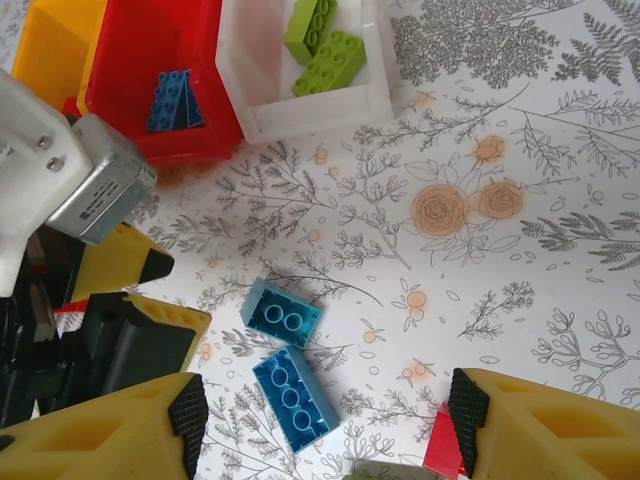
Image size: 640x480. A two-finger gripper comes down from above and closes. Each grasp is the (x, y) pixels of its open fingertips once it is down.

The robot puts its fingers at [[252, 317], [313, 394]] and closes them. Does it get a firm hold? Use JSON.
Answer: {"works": false, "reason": "too_narrow"}

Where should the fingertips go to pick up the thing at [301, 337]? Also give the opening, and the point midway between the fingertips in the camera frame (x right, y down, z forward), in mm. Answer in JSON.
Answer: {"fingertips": [[250, 370], [315, 343]], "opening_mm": 57, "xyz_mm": [-30, 87, 288]}

